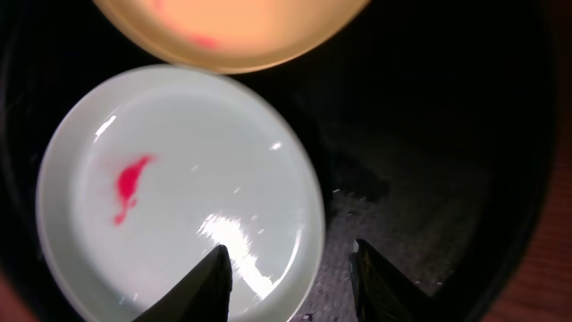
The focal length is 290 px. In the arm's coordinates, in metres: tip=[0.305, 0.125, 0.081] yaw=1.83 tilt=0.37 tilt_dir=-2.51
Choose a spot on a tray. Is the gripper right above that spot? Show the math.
Tray: pixel (429, 179)
Going straight down, the gripper lands at: (302, 207)
Offset right in the picture: about 0.073 m
Offset up in the picture: about 0.018 m
Picture right, in the arm's axes = (cos(yaw), sin(yaw)) = (cos(1.83), sin(1.83)) = (-0.256, 0.967)
Picture up, in the arm's axes = (-sin(yaw), cos(yaw)) = (-0.967, -0.256)
Move = offset right * picture right + offset up * picture up = 0.073 * (-0.256, 0.967) + 0.018 * (-0.967, -0.256) = (-0.036, 0.066) m
New position = tip + move = (0.305, 0.125) + (-0.036, 0.066) = (0.269, 0.191) m
Distance to move = sqrt((-0.036)^2 + 0.066^2) = 0.075 m
Lined up (within 0.02 m)? 0.075 >= 0.02, so no
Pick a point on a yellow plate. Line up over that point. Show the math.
Yellow plate: pixel (232, 32)
Going straight down, the gripper lands at: (302, 207)
Offset right in the picture: about -0.041 m
Offset up in the picture: about 0.102 m
Picture right, in the arm's axes = (cos(yaw), sin(yaw)) = (cos(1.83), sin(1.83)) = (-0.256, 0.967)
Picture up, in the arm's axes = (-sin(yaw), cos(yaw)) = (-0.967, -0.256)
Move = offset right * picture right + offset up * picture up = -0.041 * (-0.256, 0.967) + 0.102 * (-0.967, -0.256) = (-0.088, -0.066) m
New position = tip + move = (0.305, 0.125) + (-0.088, -0.066) = (0.217, 0.059) m
Distance to move = sqrt((-0.088)^2 + (-0.066)^2) = 0.110 m
Already lined up (within 0.02 m)? 0.110 >= 0.02, so no
